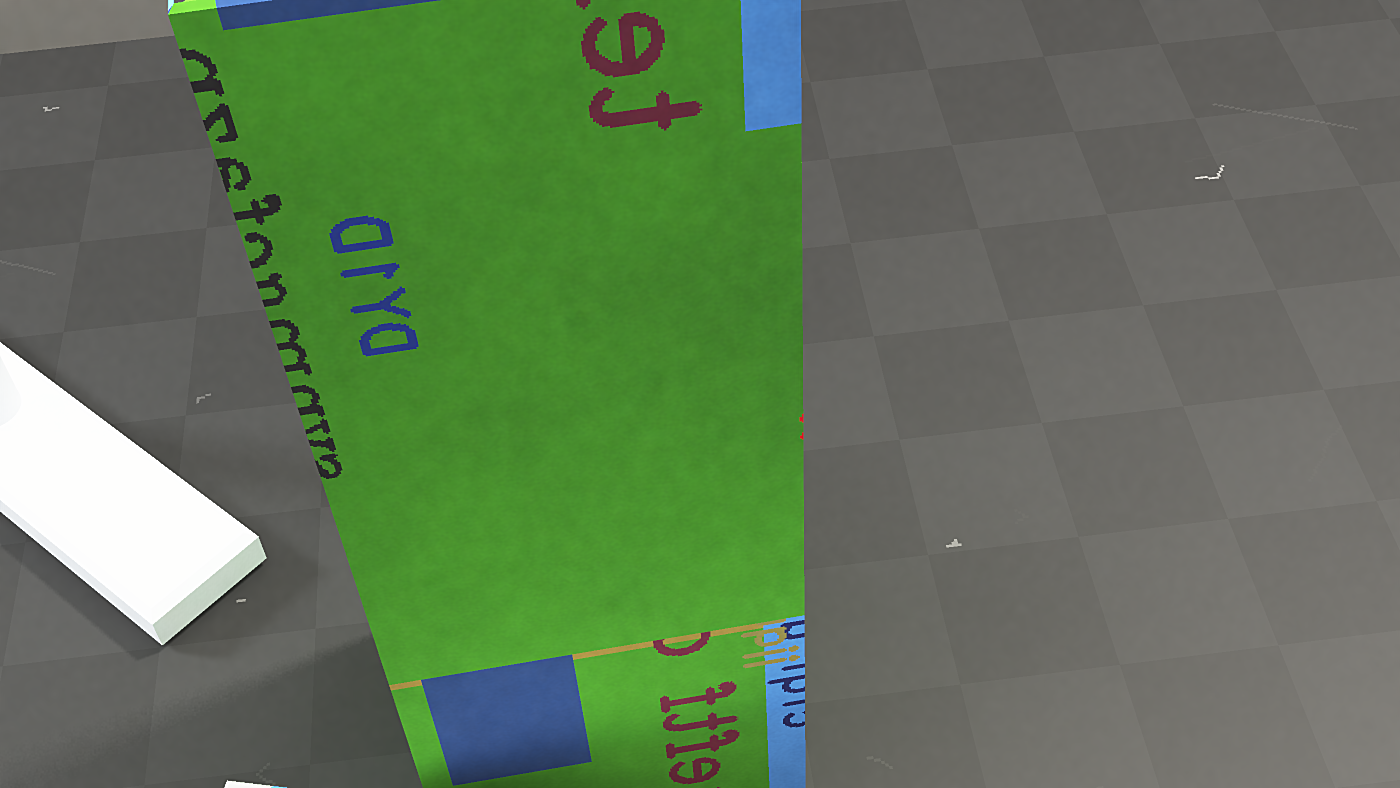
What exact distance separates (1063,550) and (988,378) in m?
0.054

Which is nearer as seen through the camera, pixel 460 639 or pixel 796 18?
pixel 796 18

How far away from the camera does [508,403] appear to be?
0.250 m

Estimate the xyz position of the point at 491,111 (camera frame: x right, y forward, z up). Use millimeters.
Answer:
(-25, 212, 34)

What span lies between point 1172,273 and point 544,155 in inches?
10.66

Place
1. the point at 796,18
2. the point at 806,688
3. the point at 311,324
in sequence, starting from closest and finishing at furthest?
the point at 796,18, the point at 311,324, the point at 806,688

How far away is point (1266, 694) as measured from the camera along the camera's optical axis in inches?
14.42

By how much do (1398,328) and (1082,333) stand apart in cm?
7.7

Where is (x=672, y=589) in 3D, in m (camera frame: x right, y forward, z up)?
(-0.005, 0.289, -0.032)

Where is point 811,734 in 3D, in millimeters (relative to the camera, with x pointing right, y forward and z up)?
(23, 365, -71)

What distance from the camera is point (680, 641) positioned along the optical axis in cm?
30.1

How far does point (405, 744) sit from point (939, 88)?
0.812 feet

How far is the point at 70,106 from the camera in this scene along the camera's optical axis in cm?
51.7

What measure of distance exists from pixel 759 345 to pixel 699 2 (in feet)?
0.196

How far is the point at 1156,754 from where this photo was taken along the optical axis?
35.8cm

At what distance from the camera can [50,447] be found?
412mm

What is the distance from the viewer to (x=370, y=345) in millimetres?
237

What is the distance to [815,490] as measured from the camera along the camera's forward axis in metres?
0.408

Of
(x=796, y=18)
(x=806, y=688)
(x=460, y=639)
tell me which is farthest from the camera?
(x=806, y=688)

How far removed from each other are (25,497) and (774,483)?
210 mm

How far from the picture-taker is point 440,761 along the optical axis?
1.037ft
